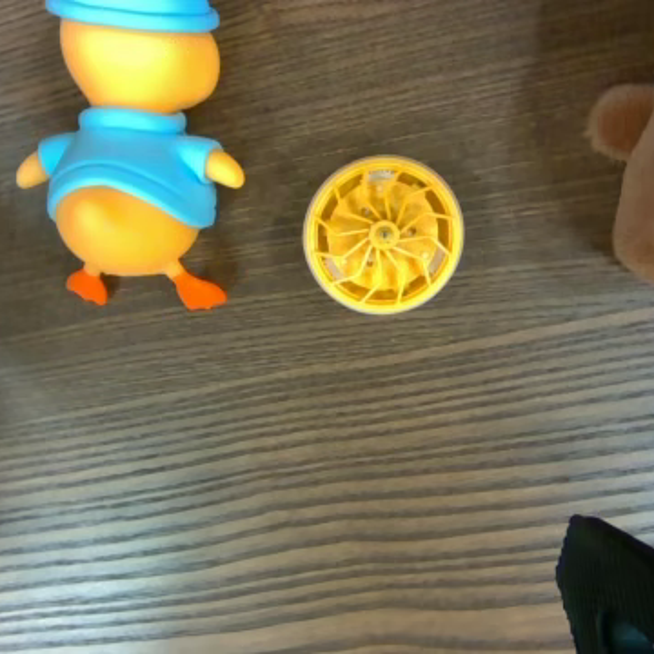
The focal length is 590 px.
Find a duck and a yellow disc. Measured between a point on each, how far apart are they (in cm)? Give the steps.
Duck: pixel (129, 173), depth ≈ 18.1 cm
Yellow disc: pixel (384, 218), depth ≈ 19.1 cm
Gap across the image ≈ 8.1 cm
Depth gap = 19.1 − 18.1 = 1.0 cm
Straight-line distance = √(gap across the image² + depth gap²) = √(8.1² + 1.0²) = 8.2 cm
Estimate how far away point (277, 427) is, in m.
0.23
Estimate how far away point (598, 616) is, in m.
0.08
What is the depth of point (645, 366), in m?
0.21
